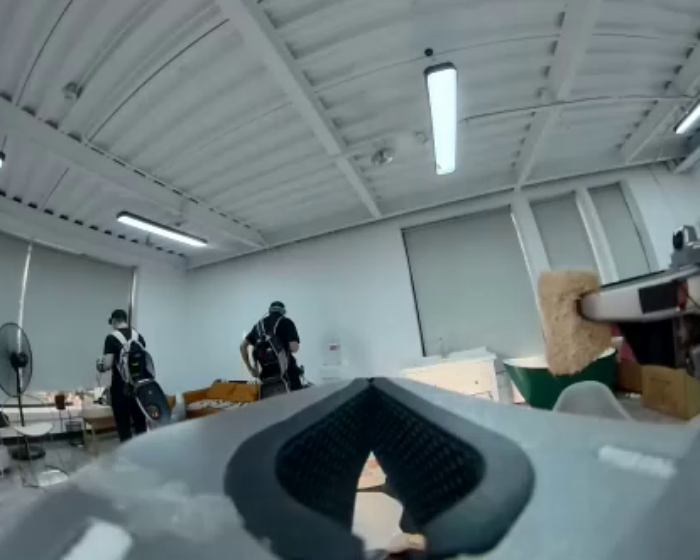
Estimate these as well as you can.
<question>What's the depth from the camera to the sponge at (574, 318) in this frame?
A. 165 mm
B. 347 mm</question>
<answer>A</answer>
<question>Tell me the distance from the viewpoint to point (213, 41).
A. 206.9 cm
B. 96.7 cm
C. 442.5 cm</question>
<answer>B</answer>
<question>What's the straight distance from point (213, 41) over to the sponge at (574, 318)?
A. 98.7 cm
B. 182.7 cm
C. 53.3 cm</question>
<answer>B</answer>
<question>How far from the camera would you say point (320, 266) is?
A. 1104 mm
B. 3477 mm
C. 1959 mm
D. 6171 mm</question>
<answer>B</answer>
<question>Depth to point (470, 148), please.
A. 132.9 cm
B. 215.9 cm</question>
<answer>B</answer>
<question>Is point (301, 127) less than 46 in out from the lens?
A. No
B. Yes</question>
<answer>A</answer>
